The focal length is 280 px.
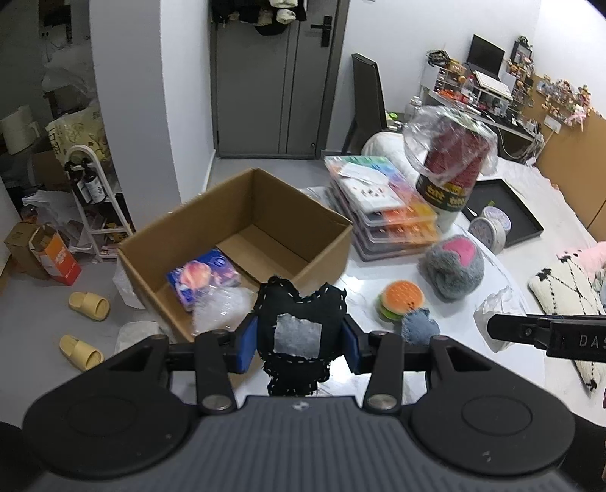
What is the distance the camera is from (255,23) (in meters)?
1.10

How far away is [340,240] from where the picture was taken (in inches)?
11.04

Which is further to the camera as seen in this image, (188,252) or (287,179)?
(287,179)

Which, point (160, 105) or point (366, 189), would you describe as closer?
point (366, 189)

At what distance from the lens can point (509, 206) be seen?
1.01 meters

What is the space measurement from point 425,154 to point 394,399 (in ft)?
1.38

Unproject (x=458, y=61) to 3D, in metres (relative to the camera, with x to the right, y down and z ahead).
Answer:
(1.077, -1.298, 1.356)

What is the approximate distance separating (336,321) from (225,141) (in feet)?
6.34

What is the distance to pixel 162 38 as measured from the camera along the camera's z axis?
58.1 centimetres

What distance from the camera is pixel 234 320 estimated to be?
0.865ft

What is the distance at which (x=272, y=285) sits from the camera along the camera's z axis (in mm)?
151

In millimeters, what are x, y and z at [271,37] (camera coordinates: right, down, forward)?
(-165, -1269, 1296)

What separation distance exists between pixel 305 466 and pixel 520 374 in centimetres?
42.0

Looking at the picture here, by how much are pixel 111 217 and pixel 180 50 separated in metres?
0.76

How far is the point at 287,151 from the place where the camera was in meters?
1.92

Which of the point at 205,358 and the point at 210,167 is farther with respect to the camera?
the point at 210,167

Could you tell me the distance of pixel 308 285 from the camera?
26.6 centimetres

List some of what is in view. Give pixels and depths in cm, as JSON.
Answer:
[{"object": "grey plush", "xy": [455, 265], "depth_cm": 32.6}, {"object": "black heart-shaped pillow", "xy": [299, 314], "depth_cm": 14.2}, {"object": "denim heart", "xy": [420, 329], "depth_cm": 29.8}, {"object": "round tin", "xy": [491, 231], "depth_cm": 75.2}, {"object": "bright printed packet", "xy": [205, 278], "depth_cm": 30.4}, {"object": "black tray", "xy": [521, 220], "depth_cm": 96.1}]
